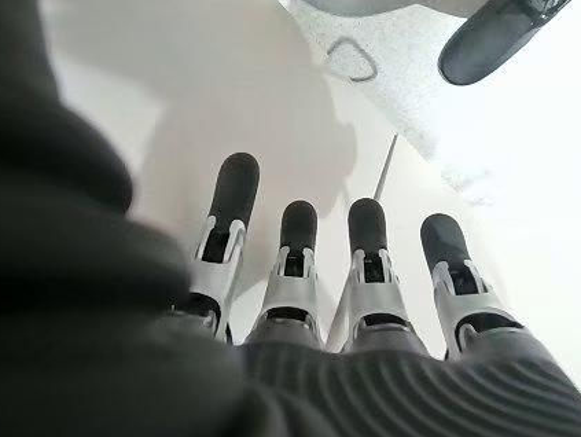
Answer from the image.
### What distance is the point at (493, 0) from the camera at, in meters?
0.448 m

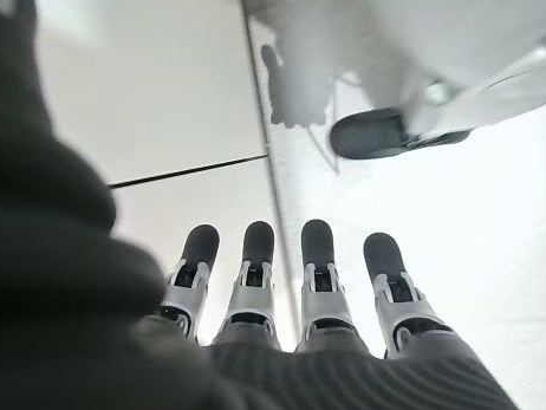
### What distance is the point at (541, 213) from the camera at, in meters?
0.473 m

